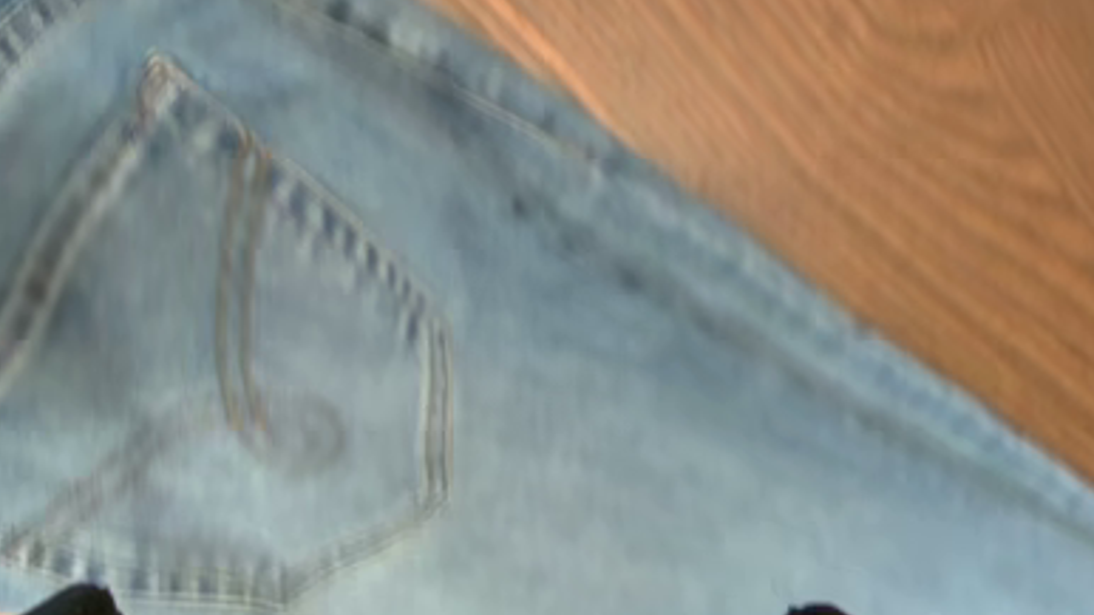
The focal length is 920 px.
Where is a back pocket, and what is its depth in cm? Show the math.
Position in the image: (179, 446)
Endpoints: (9, 295), (406, 530)
Size in pixels = √((406 − 9)² + (530 − 295)²) = 461 px
True size ≈ 14.8 cm
Depth = focal length × true size ÷ size in pixels = 920 × 14.8 ÷ 461 = 29.5 cm
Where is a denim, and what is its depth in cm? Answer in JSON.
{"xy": [103, 267], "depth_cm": 27.3}
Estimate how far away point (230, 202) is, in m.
0.280
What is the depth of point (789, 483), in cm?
36.6
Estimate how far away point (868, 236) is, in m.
0.354
